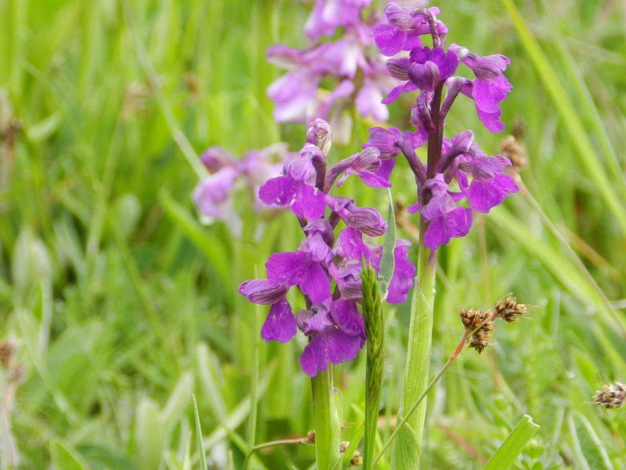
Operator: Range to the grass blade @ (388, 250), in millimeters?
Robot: Roughly 216 millimeters.
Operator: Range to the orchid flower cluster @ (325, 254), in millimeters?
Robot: Roughly 214 millimeters.
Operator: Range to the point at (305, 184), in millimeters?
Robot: Roughly 218 millimeters.
